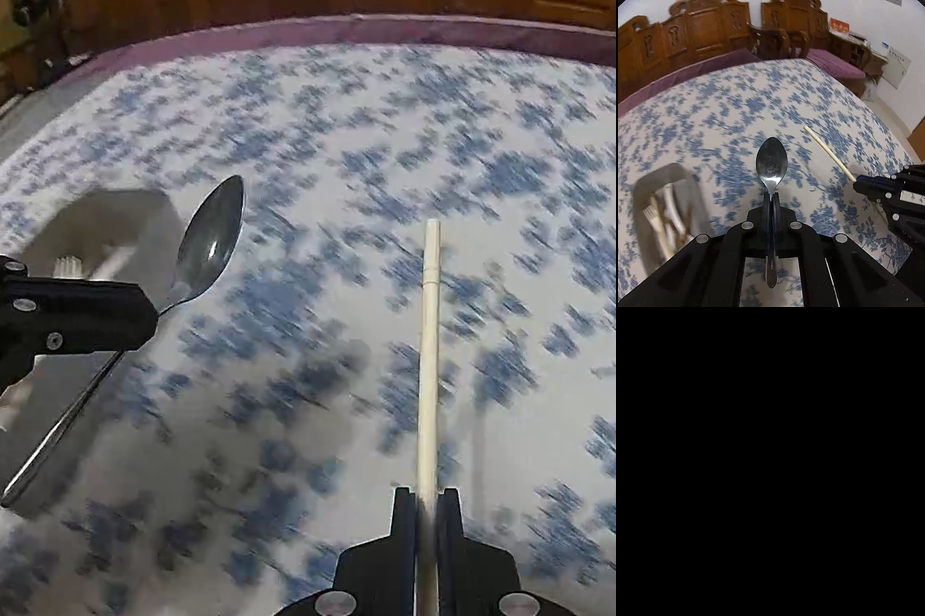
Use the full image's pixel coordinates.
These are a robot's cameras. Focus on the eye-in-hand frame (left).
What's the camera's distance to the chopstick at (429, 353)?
14.1 cm
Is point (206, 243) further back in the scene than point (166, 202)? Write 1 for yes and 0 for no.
0
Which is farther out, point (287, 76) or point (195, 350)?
Point (287, 76)
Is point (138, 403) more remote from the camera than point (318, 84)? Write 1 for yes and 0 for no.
0
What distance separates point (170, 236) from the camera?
30.6 cm
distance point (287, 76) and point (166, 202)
34.4 cm
